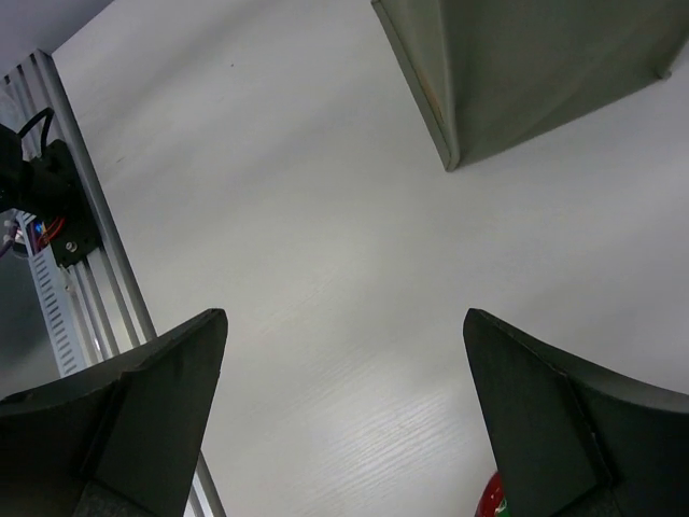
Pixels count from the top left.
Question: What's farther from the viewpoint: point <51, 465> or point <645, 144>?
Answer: Farther: point <645, 144>

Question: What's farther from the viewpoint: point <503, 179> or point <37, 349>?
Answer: Farther: point <37, 349>

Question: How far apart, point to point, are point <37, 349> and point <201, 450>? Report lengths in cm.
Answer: That's roughly 28.3 cm.

